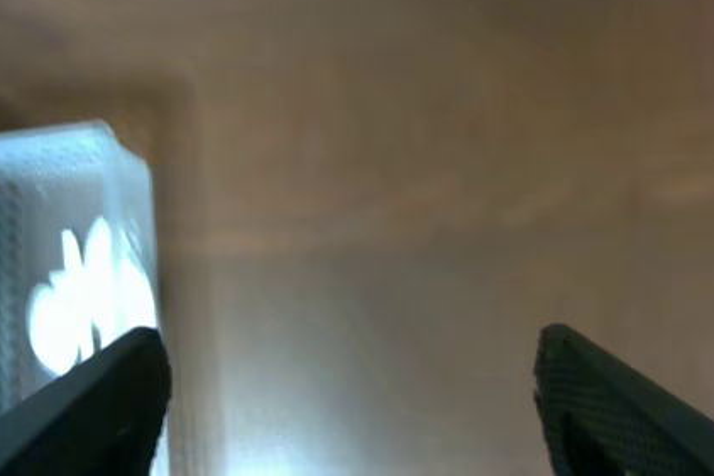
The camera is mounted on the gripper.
How far in the gripper's pointing direction does the white container at (44,273) lie beyond the fingertips, in centimetres?
Answer: 28.6 cm
Test item: indicate whether the white container at (44,273) is located left or right of the gripper.
Answer: left
